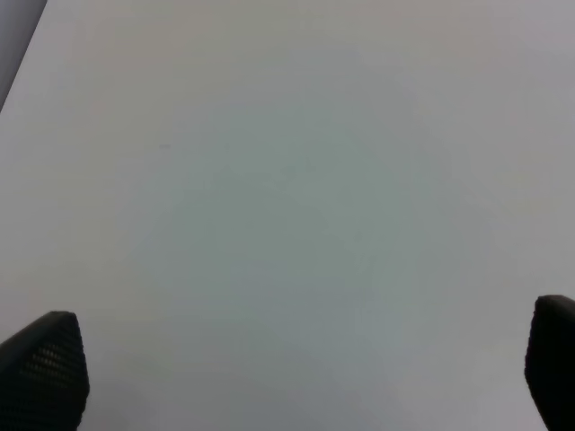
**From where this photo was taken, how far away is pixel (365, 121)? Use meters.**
Roughly 0.472 m

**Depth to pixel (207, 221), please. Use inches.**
Roughly 16.6 in

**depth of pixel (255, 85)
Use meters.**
Roughly 0.496 m

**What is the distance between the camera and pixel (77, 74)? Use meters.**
Roughly 0.506 m

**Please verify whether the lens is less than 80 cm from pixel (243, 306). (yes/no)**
Yes

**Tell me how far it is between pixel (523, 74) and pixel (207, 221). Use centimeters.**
Roughly 31.4 cm

